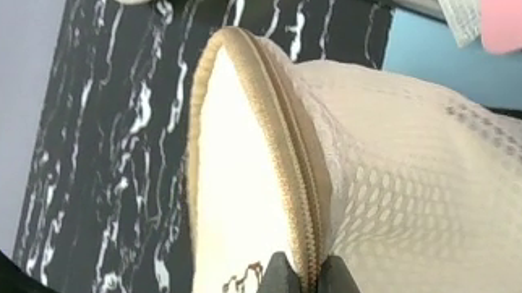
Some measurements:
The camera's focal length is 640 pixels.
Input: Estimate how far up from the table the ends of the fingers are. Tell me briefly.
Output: The tips are 12.4 centimeters up.
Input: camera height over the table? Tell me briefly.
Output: The camera is at 22.6 centimeters.
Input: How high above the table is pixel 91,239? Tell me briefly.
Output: Its height is 0.0 centimeters.
